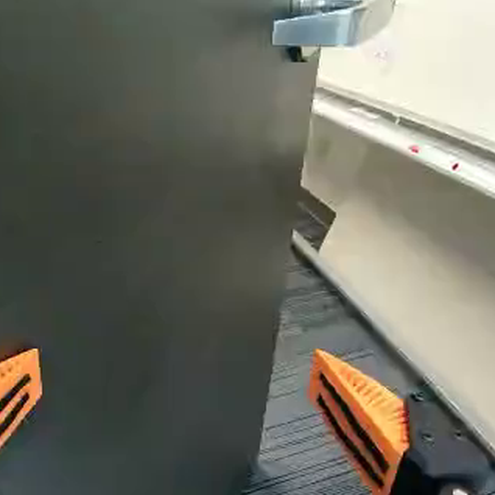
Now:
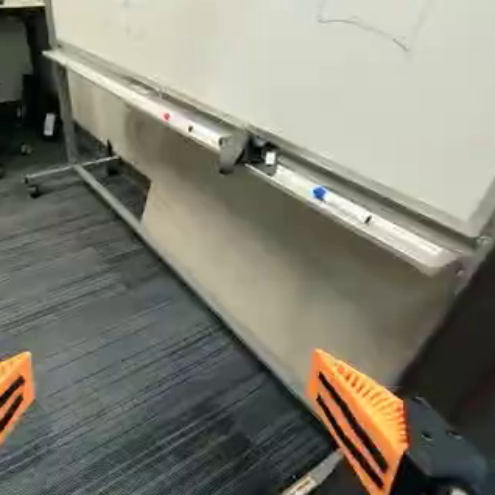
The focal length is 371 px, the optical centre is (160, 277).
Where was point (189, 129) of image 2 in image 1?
[452, 167]
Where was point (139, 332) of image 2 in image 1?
hidden
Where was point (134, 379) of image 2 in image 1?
[320, 444]
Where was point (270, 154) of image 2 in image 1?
out of view
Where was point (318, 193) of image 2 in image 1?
out of view
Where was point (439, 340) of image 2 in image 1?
out of view
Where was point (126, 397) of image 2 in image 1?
[312, 466]
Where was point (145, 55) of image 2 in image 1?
[384, 75]
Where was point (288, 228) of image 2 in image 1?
out of view
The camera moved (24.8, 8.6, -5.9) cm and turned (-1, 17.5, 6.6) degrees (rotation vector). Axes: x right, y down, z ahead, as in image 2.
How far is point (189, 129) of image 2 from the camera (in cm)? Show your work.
Match in image 1: (452, 167)
Lens distortion: small
Without the rotation = (452, 167) rotated by (1, -17.5, -6.6) degrees = (290, 156)
Disparity in x = 290 − 189 = 101 px
Pixels from centre = 290 − 160 = 130 px
Depth = (focal length × move right − pixels from centre × move ahead) / disparity = (371 × 24.8 − 130 × (-5.9)) / 101 = (9200.8 − (-767)) / 101 = 9967.8 / 101 = 98.7 cm
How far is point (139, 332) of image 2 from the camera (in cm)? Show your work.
Match in image 1: hidden, so can't triangulate
Depth by eye ≈ 135.2 cm
